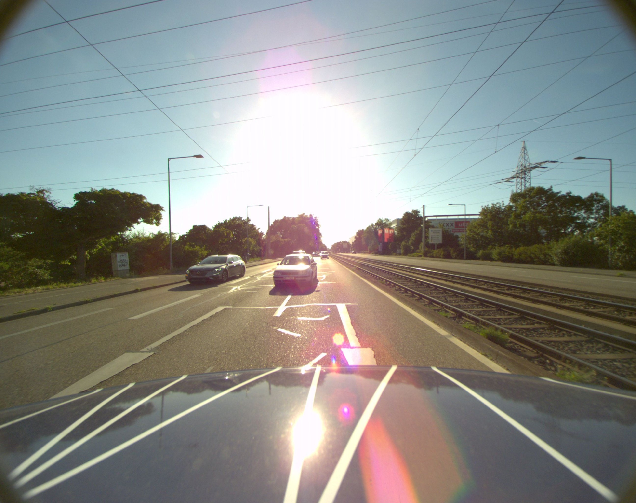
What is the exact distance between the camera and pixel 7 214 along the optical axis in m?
8.17

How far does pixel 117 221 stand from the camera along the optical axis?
11772 mm

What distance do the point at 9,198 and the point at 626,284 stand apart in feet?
90.1

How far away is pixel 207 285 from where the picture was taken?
1166 centimetres

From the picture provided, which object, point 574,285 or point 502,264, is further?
point 502,264

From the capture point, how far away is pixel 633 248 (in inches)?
609

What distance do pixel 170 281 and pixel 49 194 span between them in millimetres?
5958

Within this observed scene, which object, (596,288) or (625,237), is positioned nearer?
(596,288)

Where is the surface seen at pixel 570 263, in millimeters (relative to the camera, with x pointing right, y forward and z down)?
(22174, 19722, 843)

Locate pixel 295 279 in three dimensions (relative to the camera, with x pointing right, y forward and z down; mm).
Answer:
(-984, 9246, 1073)

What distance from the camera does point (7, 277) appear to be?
10.8 metres

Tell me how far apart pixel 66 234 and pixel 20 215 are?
1.41 metres

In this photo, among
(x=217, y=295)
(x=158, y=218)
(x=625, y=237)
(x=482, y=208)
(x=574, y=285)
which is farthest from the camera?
(x=482, y=208)

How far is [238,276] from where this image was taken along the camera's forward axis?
13733 mm

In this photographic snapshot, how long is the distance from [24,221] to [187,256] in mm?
13353

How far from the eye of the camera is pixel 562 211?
2848 centimetres

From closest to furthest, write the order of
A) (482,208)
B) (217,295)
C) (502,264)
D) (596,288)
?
(217,295) < (596,288) < (502,264) < (482,208)

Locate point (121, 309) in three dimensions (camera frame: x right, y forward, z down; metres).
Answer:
(-6.13, 6.93, 1.73)

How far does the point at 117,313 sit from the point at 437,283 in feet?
40.6

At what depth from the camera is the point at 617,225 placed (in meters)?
15.9

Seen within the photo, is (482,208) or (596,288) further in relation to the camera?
(482,208)

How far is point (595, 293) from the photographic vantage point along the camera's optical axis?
8397mm

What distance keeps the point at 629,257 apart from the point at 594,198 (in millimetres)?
18738
